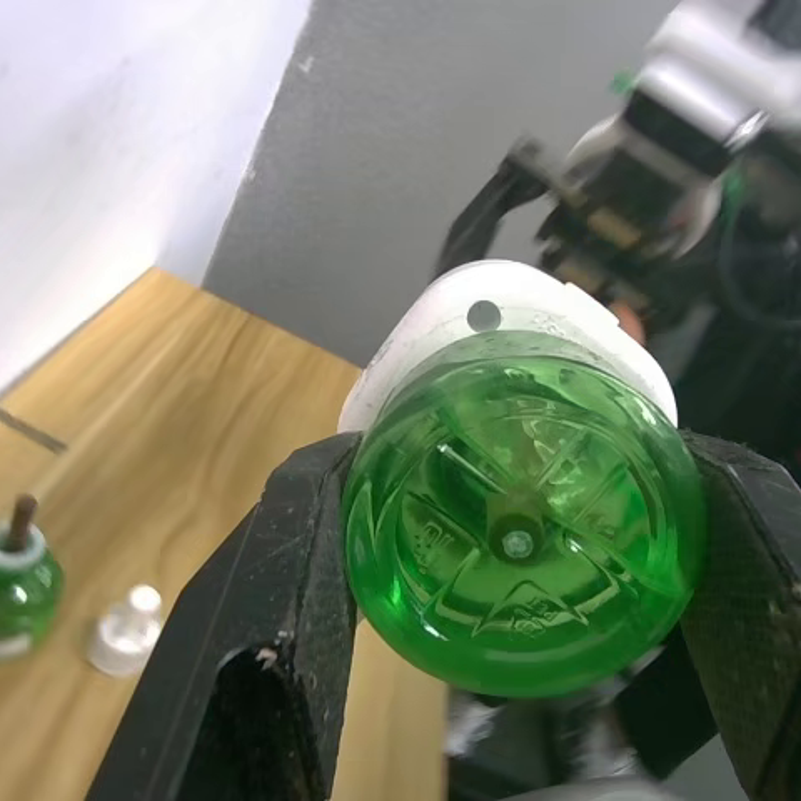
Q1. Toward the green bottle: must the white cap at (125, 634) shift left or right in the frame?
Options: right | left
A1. right

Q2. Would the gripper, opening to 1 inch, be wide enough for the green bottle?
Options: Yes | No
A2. No

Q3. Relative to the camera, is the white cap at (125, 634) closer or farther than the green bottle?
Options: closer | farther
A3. farther

